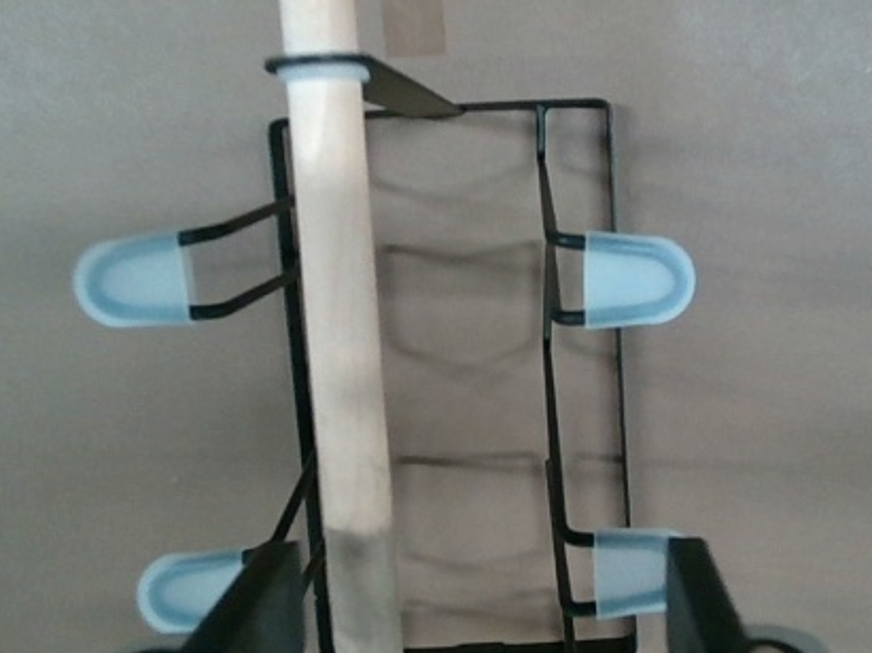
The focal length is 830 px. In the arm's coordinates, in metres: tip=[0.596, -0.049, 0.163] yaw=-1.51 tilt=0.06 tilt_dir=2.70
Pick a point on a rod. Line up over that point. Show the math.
Rod: pixel (340, 359)
Going straight down, the gripper lands at: (523, 357)
Error right in the picture ≈ -0.024 m
Error up in the picture ≈ 0.048 m
Picture right, in the arm's axes = (cos(yaw), sin(yaw)) = (cos(-1.51), sin(-1.51)) = (0.061, -0.998)
Picture up, in the arm's axes = (-sin(yaw), cos(yaw)) = (0.998, 0.061)
Move = error right × picture right + error up × picture up = -0.024 × (0.061, -0.998) + 0.048 × (0.998, 0.061) = (0.046, 0.027) m
Goal = tip + move = (0.596, -0.049) + (0.046, 0.027) = (0.642, -0.022) m
Length of the move = √(0.046² + 0.027²) = 0.053 m
Lined up to begin with (within 0.02 m)? 0.053 ≥ 0.02, so no
